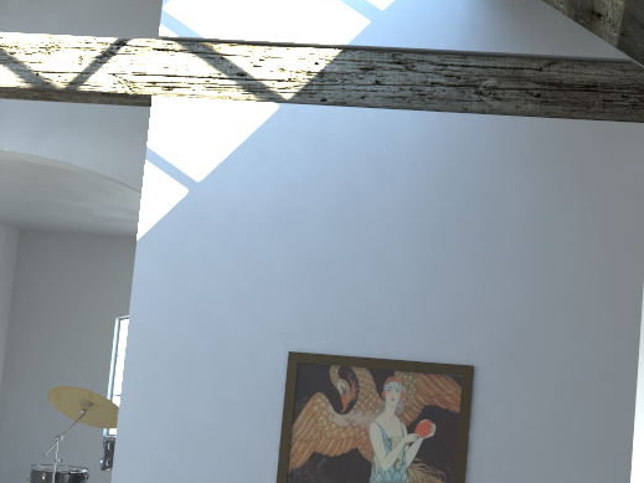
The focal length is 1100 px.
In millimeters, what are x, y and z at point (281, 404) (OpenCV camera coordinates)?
(-161, 642, 4348)

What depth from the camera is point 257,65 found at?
15.2 feet

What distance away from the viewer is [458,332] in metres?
4.26

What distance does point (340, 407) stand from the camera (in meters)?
4.30

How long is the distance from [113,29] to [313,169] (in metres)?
2.17

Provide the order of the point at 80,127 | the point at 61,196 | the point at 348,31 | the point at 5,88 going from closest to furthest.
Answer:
1. the point at 348,31
2. the point at 5,88
3. the point at 80,127
4. the point at 61,196

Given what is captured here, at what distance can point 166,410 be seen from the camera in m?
4.43

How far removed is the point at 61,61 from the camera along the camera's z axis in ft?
15.7

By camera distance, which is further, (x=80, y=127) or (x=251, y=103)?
(x=80, y=127)

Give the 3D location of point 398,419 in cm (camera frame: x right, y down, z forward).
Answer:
(30, 69, 425)

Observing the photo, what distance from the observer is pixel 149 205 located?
4591 millimetres

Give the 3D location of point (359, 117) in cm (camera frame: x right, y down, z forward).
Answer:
(15, -50, 449)

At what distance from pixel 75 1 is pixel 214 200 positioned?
2.21m

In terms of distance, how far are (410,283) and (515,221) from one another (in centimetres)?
48

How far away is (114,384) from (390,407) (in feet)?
24.7

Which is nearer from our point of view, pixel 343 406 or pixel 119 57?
pixel 343 406

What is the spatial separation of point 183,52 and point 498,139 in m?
1.36

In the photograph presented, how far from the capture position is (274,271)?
14.6 feet

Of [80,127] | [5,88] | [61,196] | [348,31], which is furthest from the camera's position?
[61,196]

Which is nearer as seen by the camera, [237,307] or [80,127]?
[237,307]

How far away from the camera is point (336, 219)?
4.43 meters

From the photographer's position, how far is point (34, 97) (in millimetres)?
4946

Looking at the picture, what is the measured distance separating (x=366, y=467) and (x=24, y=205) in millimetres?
6612
